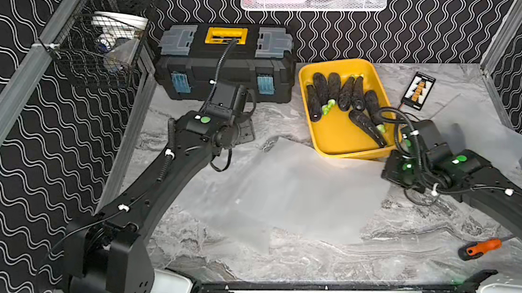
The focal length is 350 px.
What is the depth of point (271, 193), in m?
0.93
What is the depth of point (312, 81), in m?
1.15
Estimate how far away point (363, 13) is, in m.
1.11
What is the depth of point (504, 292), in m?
0.59
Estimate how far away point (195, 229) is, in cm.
87.3
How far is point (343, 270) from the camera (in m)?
0.82
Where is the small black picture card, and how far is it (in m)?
(418, 92), 1.132 m
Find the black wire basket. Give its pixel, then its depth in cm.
(99, 45), 86.1 cm
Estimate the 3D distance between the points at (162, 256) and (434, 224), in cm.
67.0
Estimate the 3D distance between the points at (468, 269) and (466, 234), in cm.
8.0
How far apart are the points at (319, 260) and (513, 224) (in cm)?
42.9
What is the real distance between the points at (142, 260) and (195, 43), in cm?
72.0
